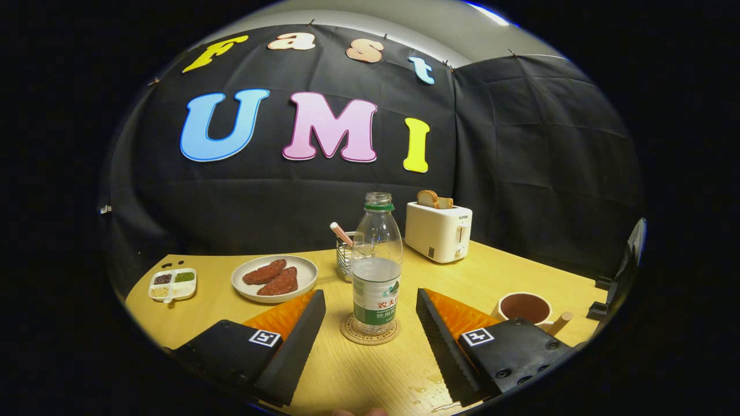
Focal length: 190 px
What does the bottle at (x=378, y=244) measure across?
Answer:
5.6 cm.
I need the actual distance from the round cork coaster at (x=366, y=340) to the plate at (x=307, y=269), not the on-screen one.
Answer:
27.0 cm.
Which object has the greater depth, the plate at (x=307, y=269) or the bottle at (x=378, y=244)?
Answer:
The plate.
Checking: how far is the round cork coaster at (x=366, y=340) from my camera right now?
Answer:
20.9 cm.
